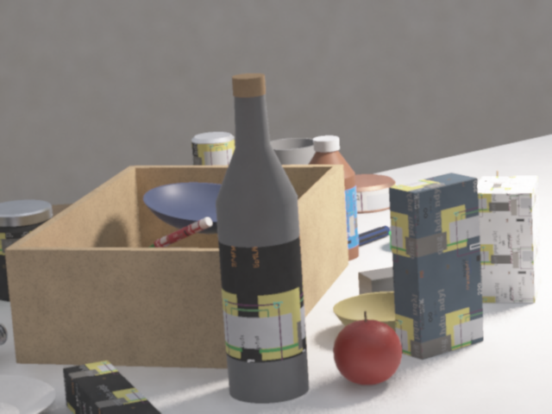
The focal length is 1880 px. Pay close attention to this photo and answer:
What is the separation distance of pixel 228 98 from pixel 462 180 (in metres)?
3.58

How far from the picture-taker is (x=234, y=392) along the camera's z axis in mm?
1762

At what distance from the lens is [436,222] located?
1823 mm

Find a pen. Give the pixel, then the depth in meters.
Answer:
(182, 233), 2.005 meters

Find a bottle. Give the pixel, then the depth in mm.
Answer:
(260,260), 1713 mm

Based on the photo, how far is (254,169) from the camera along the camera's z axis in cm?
170.8

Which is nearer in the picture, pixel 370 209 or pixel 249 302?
pixel 249 302

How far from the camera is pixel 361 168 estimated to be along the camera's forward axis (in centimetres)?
543.7

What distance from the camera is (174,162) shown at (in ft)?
17.82

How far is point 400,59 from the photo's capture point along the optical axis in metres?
5.36

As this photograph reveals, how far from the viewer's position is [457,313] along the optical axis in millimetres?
1857

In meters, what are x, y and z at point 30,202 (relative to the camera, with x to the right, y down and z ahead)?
(-0.282, -0.005, 2.163)

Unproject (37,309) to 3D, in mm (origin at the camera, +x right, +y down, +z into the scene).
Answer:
(-239, 103, 1890)

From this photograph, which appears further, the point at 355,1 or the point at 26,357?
the point at 355,1

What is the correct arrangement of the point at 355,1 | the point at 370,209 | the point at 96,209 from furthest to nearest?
the point at 355,1, the point at 370,209, the point at 96,209

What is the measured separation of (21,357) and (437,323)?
0.42 meters

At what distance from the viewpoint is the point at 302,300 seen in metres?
1.75

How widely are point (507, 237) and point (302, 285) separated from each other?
32.9cm

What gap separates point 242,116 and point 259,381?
9.71 inches
